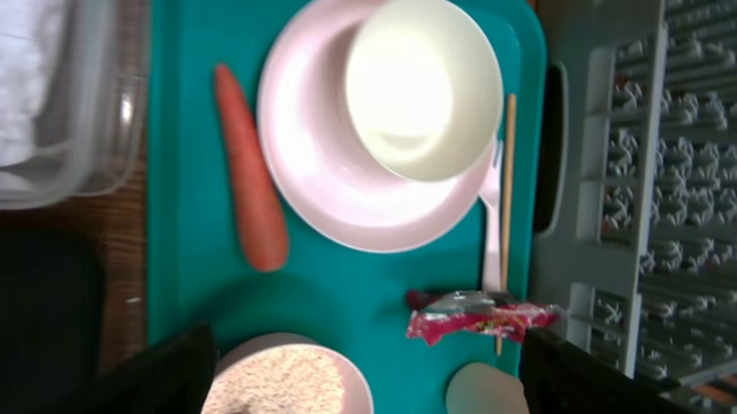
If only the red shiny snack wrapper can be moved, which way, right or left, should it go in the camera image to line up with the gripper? left
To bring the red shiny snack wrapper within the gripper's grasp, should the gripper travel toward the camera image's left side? no
